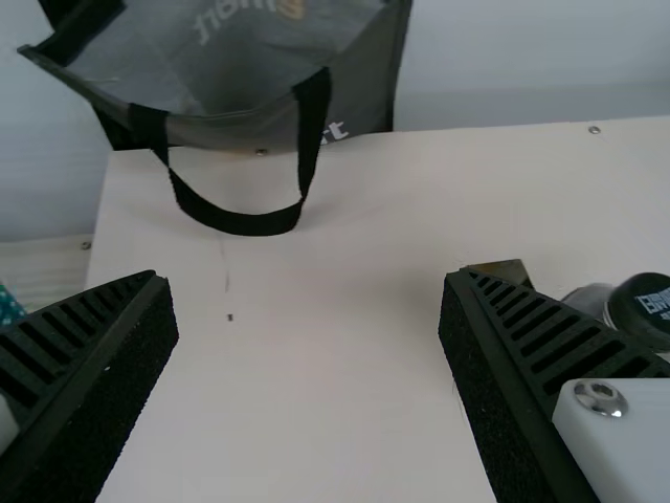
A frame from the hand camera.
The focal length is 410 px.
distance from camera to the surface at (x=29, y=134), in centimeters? Roughly 61.8 centimeters from the viewpoint.
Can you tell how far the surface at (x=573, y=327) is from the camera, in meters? The depth is 0.087 meters.
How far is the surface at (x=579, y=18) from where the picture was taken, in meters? Maybe 0.645 meters.
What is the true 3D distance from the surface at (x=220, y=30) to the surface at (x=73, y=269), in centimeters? ~36.1 centimeters
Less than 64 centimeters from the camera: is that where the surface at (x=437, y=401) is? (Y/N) Y
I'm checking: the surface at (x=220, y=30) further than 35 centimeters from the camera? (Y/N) Y
